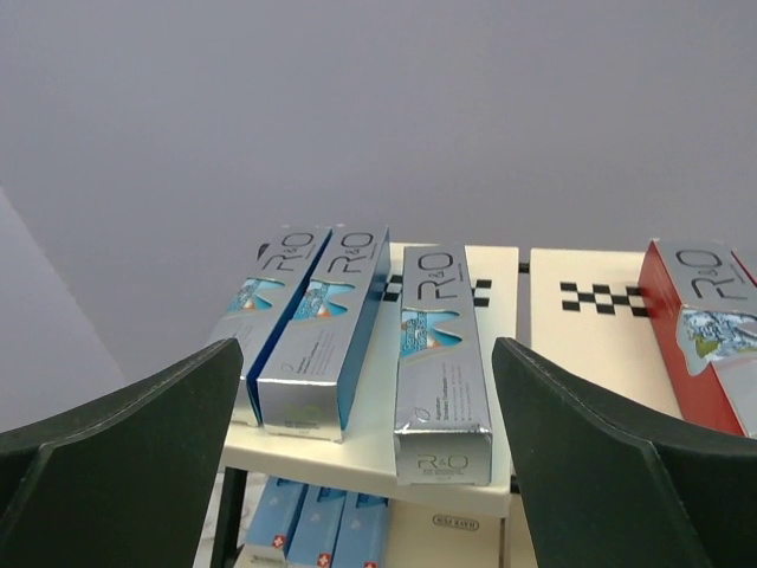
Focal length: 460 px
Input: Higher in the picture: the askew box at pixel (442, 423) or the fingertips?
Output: The fingertips are higher in the picture.
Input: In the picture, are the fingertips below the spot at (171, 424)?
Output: No.
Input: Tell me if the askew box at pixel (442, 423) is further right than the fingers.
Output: Yes
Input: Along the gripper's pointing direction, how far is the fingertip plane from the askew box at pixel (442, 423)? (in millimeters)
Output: 11 mm along the approach axis.
